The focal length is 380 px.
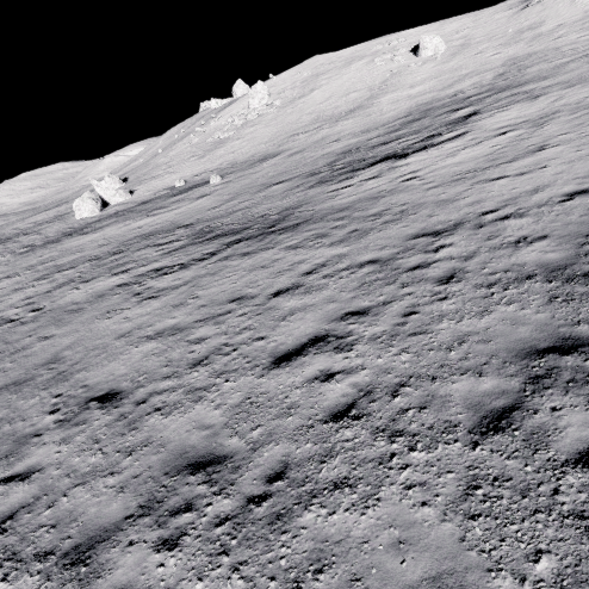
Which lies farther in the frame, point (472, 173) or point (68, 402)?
point (472, 173)

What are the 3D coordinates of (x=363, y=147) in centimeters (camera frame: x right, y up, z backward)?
(475, 993, -2603)

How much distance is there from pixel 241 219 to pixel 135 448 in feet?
46.7

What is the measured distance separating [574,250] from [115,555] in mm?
9561

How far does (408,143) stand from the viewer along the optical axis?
22225 mm

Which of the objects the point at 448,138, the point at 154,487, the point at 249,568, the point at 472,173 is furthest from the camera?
the point at 448,138

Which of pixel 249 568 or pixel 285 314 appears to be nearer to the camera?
pixel 249 568

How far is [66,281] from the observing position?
66.8ft

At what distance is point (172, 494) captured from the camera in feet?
18.5

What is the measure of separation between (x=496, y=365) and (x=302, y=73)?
212 ft

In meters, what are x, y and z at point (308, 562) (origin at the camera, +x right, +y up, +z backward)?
(0.16, -2.94, -4.05)

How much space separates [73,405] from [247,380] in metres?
4.46

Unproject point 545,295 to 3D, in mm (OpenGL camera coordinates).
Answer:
(4595, -14, -6630)

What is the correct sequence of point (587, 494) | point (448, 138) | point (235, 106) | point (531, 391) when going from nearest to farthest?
point (587, 494)
point (531, 391)
point (448, 138)
point (235, 106)

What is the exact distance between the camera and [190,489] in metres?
5.59

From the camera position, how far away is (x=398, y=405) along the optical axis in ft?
18.2

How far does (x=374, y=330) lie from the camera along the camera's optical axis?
24.5 ft

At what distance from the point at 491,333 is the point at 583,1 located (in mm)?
56631

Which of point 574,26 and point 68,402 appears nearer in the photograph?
point 68,402

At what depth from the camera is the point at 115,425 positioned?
774 cm

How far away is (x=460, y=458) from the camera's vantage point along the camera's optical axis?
446 centimetres

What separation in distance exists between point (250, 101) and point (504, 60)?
113 ft

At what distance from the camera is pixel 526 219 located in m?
9.45
